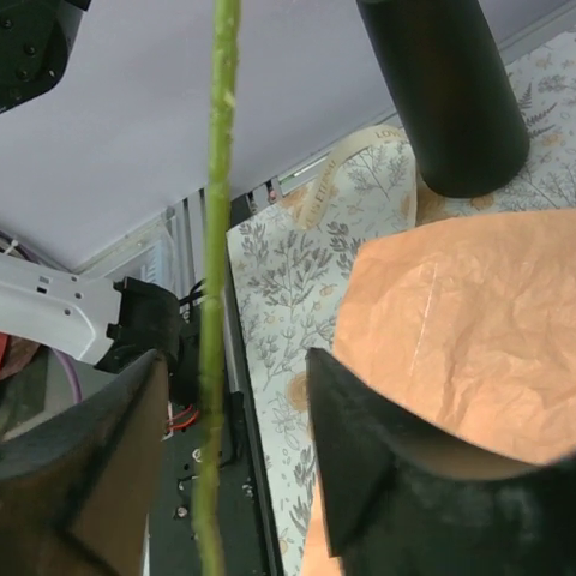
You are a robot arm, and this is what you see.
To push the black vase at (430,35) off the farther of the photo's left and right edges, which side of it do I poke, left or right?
right
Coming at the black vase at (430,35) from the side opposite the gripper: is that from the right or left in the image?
right
